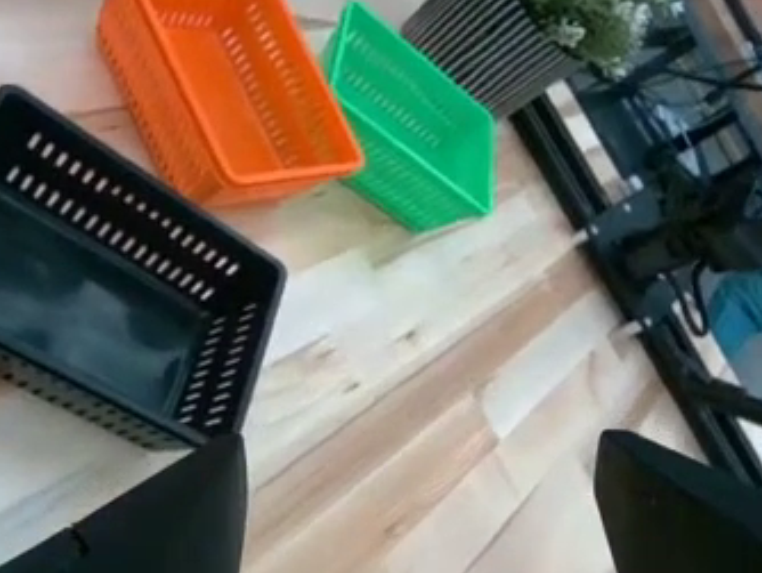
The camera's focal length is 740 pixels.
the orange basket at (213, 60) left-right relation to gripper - Left
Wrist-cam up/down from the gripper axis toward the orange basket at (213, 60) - Up
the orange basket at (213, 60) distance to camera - 19.3 inches
